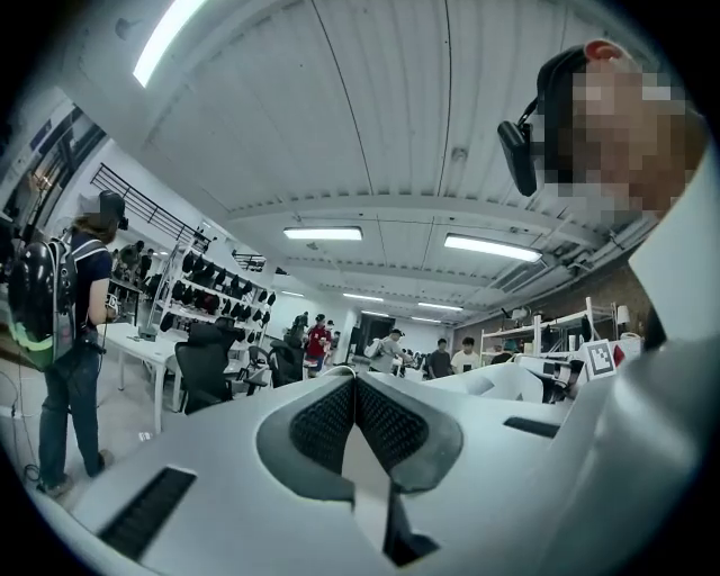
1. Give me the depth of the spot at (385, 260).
132.3 inches
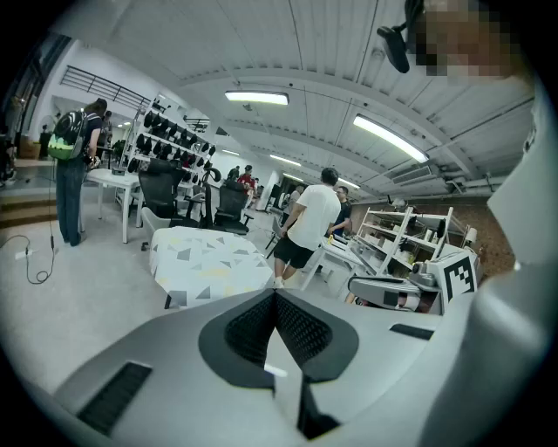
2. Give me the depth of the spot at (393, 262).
81.0 inches
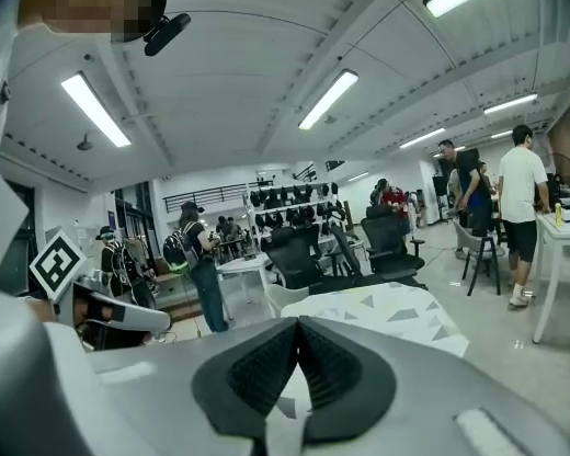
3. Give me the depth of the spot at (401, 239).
71.2 inches
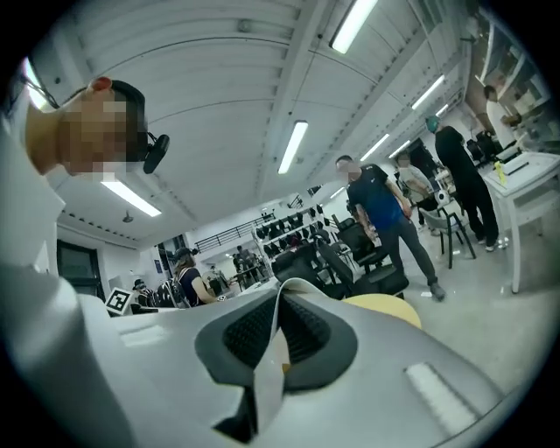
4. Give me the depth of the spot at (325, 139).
105.1 inches
